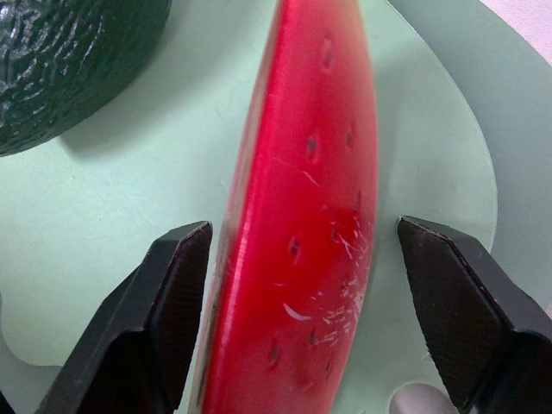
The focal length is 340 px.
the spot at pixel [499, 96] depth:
10.2 centimeters
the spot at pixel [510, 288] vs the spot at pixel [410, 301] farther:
the spot at pixel [410, 301]
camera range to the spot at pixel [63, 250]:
13.1 centimeters
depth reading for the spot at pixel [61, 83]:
9.3 centimeters
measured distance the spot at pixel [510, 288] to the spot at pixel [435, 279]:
1.6 centimeters
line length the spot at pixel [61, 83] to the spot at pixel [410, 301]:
11.6 centimeters
